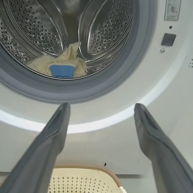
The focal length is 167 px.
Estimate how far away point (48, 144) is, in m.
0.08
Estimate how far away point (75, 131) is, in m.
0.40
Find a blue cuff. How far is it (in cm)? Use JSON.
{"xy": [60, 68], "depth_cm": 45.3}
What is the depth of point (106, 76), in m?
0.35
